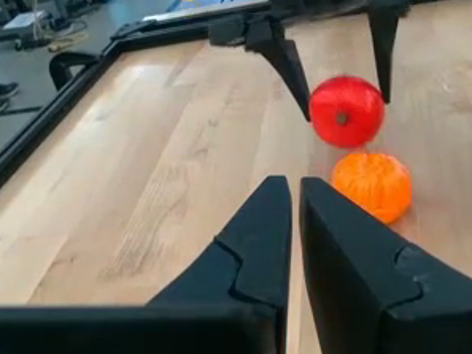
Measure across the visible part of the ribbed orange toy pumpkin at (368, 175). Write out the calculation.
Actual size ≈ 5.3 cm
Edges: (343, 157), (409, 205)
Size in the image = √((409 − 343)² + (205 − 157)²) = 82 px
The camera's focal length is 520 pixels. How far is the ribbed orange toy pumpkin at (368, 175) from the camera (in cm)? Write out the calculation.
Distance from the camera = focal length × actual size / size in the image = 520 × 5.3 / 82 = 33.6 cm
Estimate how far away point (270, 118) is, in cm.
51.2
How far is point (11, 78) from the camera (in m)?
3.62
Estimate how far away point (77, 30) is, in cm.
396.1
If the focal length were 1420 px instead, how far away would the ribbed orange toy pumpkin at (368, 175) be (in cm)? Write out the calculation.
Distance from the camera = focal length × actual size / size in the image = 1420 × 5.3 / 82 = 91.8 cm
